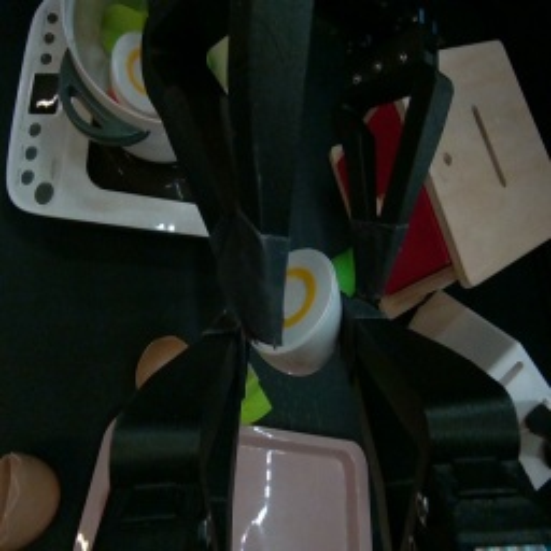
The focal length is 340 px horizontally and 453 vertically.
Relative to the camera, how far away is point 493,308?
38.8 centimetres

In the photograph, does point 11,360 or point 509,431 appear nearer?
point 509,431

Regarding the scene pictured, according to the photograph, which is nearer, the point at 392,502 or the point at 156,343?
the point at 392,502

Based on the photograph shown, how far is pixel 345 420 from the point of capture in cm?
30.0

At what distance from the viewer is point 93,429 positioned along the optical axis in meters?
0.236

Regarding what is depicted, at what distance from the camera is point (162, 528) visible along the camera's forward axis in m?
0.065

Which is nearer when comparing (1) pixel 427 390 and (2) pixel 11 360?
(1) pixel 427 390

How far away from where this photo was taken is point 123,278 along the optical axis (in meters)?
0.266

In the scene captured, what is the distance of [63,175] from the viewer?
0.252 m

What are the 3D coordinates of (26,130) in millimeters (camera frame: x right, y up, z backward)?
(-192, 83, -256)

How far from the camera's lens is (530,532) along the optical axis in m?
0.063

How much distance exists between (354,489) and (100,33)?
1.129 feet

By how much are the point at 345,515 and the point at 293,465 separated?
5.5cm

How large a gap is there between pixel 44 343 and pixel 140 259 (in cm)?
8.0

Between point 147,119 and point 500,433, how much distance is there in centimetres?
21.8

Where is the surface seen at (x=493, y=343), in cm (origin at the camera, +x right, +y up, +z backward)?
(15.3, -3.7, -23.7)

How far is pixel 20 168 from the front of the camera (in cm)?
24.9
